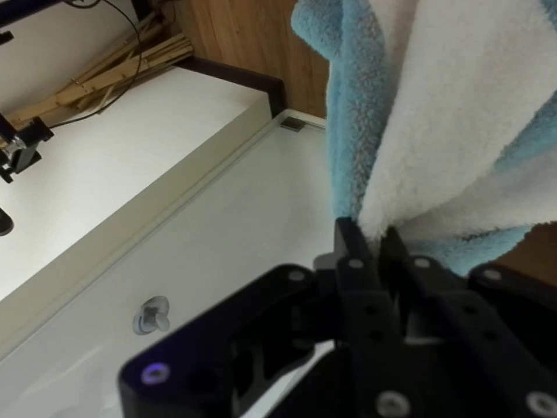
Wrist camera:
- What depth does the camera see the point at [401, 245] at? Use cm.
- Approximately 14.2cm.
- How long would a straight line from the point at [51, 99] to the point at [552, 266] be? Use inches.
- Looks like 75.0in.
